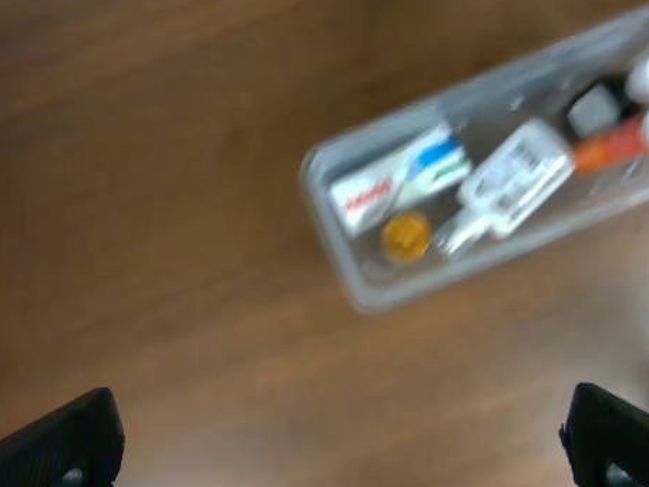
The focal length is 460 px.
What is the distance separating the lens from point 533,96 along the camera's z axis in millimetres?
438

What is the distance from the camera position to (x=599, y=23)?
43.5 centimetres

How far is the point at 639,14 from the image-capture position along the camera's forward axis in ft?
1.118

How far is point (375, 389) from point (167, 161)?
0.999ft

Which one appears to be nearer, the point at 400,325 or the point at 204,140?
the point at 400,325

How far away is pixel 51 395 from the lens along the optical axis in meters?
0.469

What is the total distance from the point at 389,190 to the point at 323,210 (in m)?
0.063

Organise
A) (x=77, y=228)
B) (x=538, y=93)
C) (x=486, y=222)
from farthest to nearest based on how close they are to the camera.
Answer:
(x=77, y=228) > (x=538, y=93) > (x=486, y=222)

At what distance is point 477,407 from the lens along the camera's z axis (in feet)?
1.408

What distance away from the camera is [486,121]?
442 millimetres

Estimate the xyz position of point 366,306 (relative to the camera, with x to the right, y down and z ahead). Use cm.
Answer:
(4.1, 6.1, 44.6)

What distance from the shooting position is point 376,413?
0.438 m

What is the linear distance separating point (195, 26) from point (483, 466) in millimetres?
518

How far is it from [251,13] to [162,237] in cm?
24.3

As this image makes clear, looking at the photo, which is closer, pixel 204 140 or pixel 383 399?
pixel 383 399

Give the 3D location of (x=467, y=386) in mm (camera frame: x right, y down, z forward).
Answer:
(136, 136, 431)

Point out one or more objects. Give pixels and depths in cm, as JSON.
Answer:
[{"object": "container", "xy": [362, 292], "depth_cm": 44.5}]

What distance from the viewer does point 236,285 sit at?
0.458m
